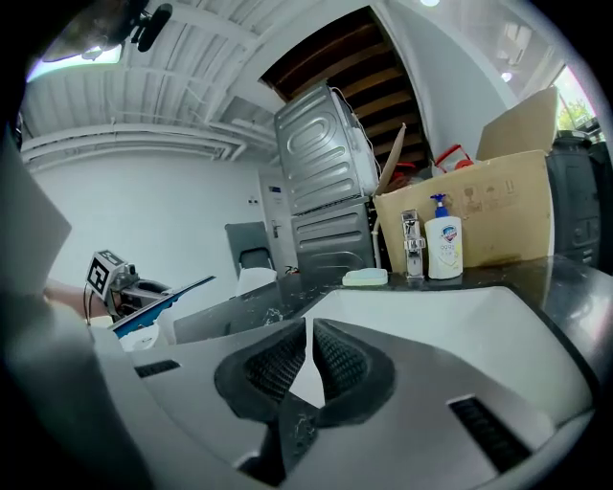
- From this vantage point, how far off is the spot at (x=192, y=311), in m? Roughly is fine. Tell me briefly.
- In camera coordinates, the spot at (x=192, y=311) has a depth of 1.48 metres.
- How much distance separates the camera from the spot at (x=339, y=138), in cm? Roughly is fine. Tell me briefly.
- From the lens, the spot at (x=339, y=138) is about 69 centimetres away.
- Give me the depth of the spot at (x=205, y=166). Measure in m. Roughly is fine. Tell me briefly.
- The camera sees the spot at (x=205, y=166) at a depth of 1.81 metres.
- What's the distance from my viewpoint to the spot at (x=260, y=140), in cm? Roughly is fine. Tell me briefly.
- Seen from the camera, the spot at (x=260, y=140) lies at a depth of 193 centimetres.
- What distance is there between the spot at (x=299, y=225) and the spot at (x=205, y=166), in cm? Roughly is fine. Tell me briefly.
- From the spot at (x=299, y=225) to the spot at (x=205, y=166) it is 208 centimetres.
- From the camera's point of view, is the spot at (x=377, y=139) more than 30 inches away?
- yes
